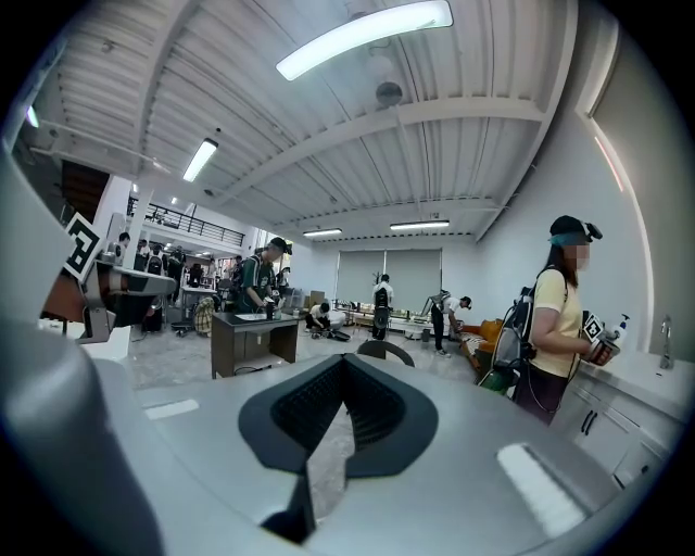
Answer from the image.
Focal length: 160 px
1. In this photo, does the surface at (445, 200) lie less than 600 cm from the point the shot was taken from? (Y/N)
Y
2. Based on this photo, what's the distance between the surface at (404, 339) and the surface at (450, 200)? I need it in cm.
~334 cm
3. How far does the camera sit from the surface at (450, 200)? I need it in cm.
~255 cm
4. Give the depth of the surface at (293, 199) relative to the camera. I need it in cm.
~322 cm
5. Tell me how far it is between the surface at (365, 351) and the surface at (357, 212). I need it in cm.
~299 cm
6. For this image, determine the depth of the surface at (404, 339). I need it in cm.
~392 cm
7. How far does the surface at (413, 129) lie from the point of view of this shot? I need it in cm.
~138 cm
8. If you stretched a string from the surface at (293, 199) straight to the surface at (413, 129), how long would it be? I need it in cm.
~260 cm
